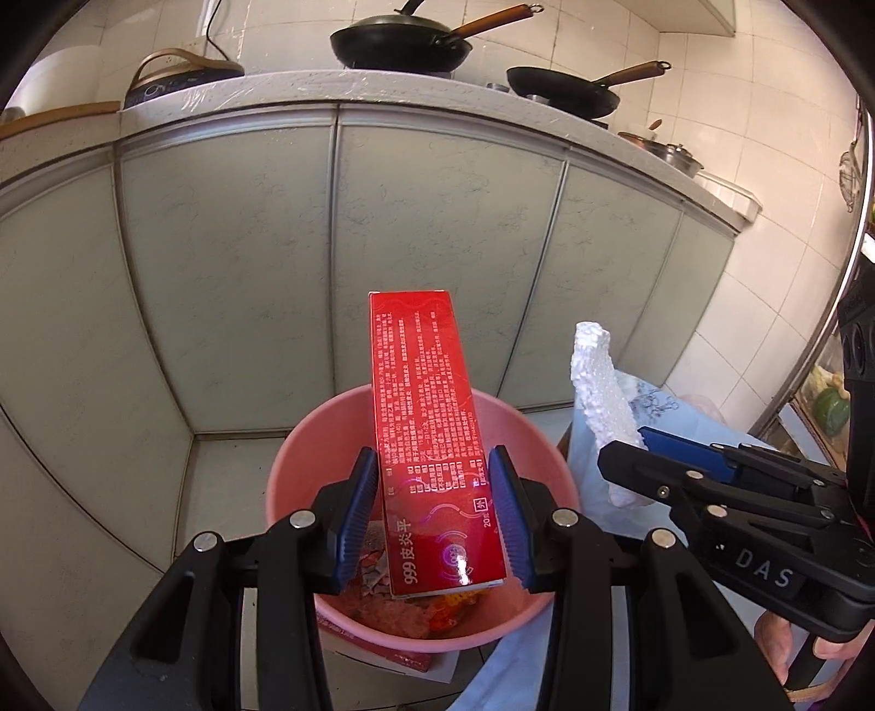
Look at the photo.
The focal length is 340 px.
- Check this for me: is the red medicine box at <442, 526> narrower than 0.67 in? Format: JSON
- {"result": false}
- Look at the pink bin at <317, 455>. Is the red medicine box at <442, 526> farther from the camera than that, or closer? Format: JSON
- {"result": "closer"}
